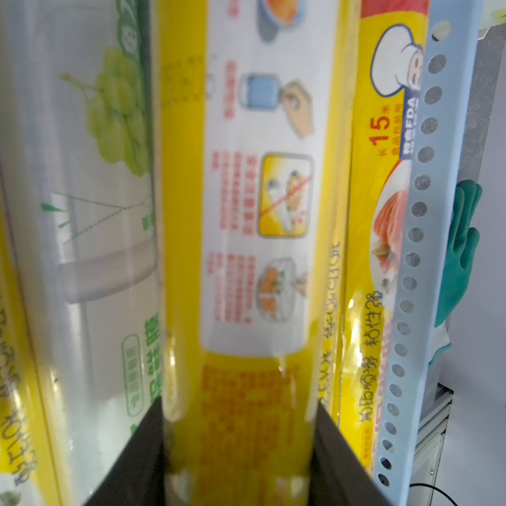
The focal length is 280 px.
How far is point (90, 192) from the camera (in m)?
0.091
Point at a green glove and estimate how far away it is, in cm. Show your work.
Position in the image: (462, 239)
Edge pixels: (452, 310), (472, 181)
Apparent size = √((472 − 452)² + (310 − 181)²) = 131 px
Real size ≈ 16.2 cm
Distance from the camera = focal length × real size / apparent size = 280 × 16.2 / 131 = 34.6 cm
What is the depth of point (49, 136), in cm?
8.4
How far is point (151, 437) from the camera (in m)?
0.063
